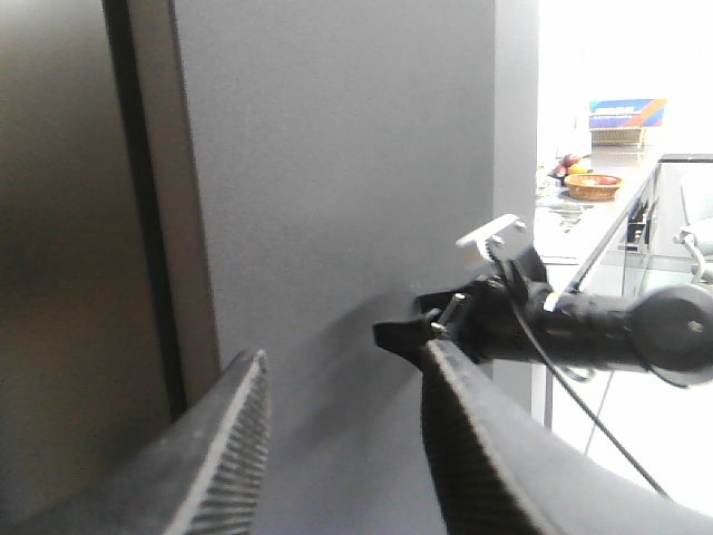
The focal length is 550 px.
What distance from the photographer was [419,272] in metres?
0.589

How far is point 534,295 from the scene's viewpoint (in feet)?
1.437

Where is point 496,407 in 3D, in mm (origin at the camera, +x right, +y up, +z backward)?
(24, -26, -88)

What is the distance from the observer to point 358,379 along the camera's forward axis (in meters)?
0.512

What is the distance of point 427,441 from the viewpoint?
0.377 ft

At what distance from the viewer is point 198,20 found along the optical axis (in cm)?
32.1

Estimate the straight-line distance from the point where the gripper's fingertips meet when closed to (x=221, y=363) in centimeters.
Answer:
26.3

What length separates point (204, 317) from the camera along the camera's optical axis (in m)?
0.355

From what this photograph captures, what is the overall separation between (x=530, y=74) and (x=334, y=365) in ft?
2.442

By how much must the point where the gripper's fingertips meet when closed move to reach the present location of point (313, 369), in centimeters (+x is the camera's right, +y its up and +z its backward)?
(-2.5, -7.6, -33.5)

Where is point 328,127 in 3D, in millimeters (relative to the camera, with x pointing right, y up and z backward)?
(-12, 91, -438)

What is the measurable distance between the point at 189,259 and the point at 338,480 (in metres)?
0.277

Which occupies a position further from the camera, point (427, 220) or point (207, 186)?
point (427, 220)

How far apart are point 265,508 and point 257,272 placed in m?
0.200

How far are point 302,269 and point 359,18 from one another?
0.708 feet

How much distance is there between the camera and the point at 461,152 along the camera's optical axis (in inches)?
26.14

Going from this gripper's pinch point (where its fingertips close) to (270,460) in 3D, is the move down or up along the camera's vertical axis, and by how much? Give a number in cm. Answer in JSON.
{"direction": "down", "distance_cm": 14.4}

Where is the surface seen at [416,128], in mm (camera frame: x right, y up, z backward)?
(74, 115, -556)

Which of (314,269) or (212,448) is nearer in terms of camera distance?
(212,448)

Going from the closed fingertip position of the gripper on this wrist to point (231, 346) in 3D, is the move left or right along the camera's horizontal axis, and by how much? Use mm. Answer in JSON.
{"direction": "left", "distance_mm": 76}

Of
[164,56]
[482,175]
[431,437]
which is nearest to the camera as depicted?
[431,437]

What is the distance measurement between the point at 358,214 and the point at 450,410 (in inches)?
15.42

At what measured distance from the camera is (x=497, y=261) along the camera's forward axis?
442 millimetres

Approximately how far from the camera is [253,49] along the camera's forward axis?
14.21 inches

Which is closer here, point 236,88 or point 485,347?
point 236,88

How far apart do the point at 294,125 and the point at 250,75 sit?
5.6 centimetres

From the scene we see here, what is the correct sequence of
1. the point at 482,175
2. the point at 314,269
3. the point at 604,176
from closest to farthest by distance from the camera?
the point at 314,269 → the point at 482,175 → the point at 604,176
